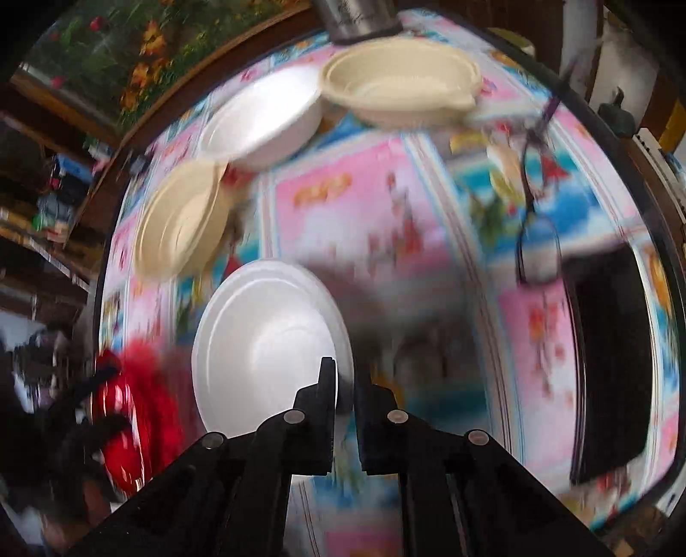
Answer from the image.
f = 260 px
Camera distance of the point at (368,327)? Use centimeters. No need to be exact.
17
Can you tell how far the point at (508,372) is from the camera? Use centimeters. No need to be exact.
13
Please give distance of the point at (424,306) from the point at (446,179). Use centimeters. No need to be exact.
10
